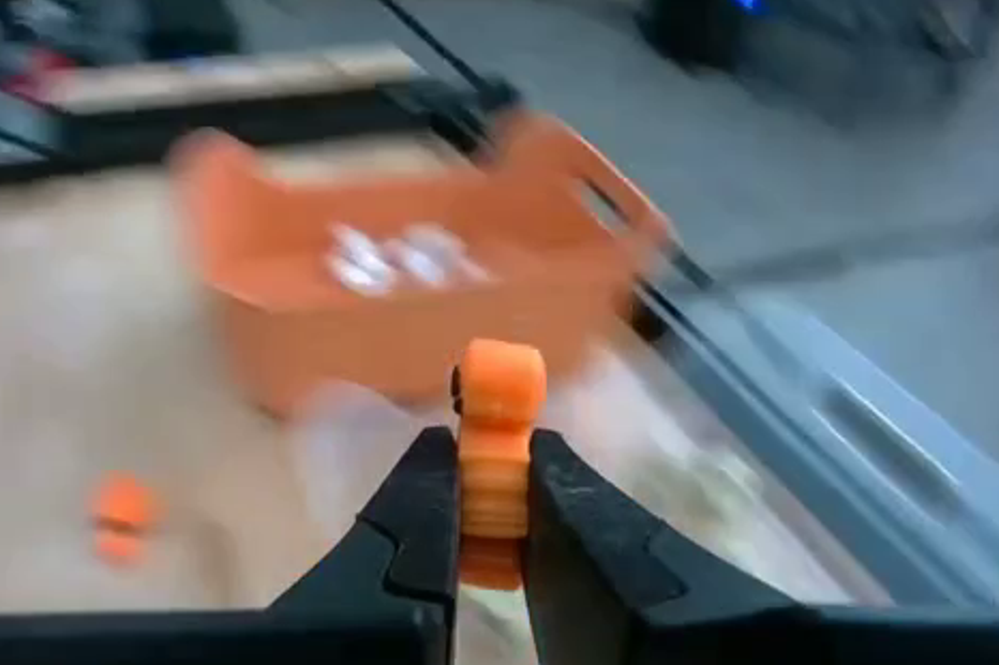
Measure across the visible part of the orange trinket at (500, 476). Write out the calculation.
Actual span: about 3.4 cm
Endpoints: (500, 342), (500, 588)
Apparent span = 588 - 342 = 246 px
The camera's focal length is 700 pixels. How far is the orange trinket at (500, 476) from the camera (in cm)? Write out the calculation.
Distance = focal length * actual span / apparent span = 700 * 3.4 / 246 = 9.7 cm
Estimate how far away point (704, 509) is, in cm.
27.8
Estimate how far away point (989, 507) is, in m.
0.22
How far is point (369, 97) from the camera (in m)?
0.56
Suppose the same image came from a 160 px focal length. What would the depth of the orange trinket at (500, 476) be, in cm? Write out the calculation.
Distance = focal length * actual span / apparent span = 160 * 3.4 / 246 = 2.2 cm
